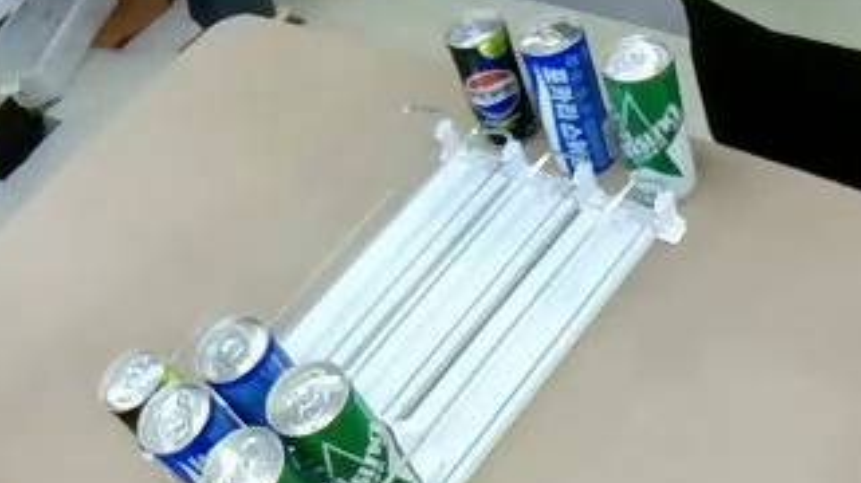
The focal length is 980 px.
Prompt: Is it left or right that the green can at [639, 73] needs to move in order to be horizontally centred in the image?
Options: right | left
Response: left

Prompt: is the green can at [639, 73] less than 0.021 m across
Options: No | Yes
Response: No

